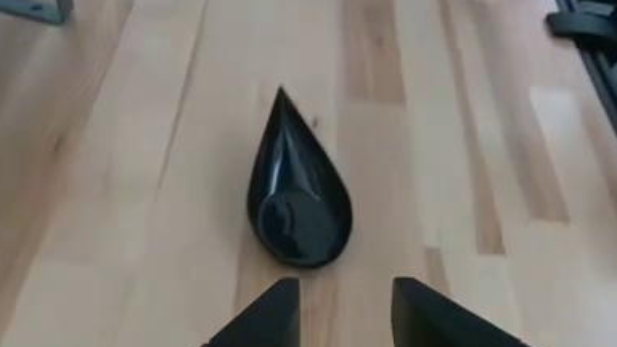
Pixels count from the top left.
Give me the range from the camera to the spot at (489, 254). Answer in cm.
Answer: 26.3 cm, roughly.
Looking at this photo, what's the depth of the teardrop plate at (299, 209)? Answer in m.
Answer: Maybe 0.248 m.
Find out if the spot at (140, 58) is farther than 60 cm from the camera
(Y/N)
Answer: N
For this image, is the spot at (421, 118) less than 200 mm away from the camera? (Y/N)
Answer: N
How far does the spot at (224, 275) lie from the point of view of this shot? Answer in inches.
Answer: About 9.1 in from the camera.
